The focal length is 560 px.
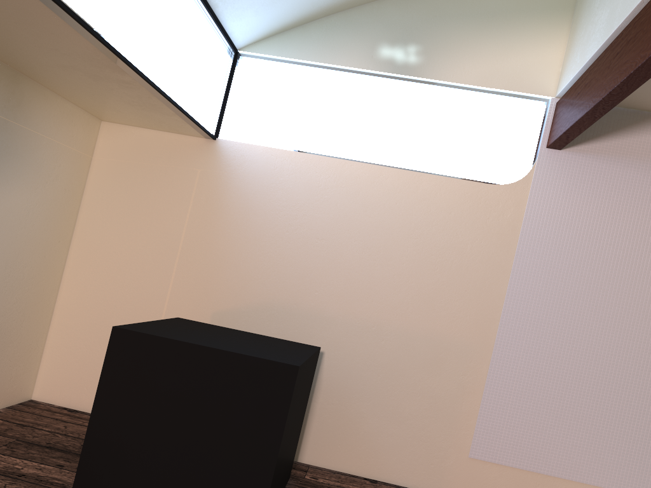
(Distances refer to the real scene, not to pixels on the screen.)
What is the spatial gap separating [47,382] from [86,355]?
33cm

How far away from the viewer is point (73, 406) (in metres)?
3.72

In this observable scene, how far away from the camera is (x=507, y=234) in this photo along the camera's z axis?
11.3 ft

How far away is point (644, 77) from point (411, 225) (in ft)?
5.04

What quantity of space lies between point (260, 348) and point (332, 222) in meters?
1.14

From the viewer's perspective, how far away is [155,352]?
2510 mm

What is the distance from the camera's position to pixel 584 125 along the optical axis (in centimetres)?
295

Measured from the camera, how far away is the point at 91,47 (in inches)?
92.4

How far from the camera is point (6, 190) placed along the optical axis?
9.97ft

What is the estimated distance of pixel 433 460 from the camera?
11.4 feet

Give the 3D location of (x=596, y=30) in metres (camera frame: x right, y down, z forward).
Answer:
(1.40, -1.22, 2.91)

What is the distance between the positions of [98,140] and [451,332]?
264cm

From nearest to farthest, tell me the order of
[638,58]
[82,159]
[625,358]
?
[638,58]
[625,358]
[82,159]

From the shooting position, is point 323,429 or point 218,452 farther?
point 323,429

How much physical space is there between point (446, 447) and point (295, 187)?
1.88 meters

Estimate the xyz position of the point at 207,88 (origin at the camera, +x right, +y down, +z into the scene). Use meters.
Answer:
(-0.73, -1.11, 3.51)

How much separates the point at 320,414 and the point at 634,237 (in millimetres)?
2190

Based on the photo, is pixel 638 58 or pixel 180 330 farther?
pixel 180 330

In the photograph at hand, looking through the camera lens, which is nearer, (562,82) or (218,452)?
(218,452)

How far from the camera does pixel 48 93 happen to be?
3212 mm

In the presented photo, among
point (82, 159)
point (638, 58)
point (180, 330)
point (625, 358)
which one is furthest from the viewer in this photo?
point (82, 159)

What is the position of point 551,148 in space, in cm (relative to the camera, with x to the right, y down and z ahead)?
(138, -72, 345)

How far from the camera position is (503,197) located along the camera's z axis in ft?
11.4
